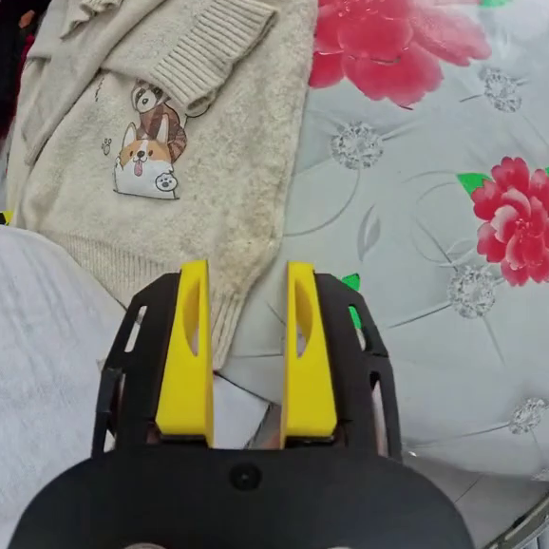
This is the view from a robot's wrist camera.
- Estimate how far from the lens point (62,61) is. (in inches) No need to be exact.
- 8 in
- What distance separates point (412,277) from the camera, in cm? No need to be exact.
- 16 cm
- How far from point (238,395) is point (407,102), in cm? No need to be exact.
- 24 cm
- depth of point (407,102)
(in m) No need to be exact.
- 0.14 m
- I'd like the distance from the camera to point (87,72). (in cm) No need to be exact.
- 20 cm
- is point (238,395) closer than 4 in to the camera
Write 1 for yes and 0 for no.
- 0
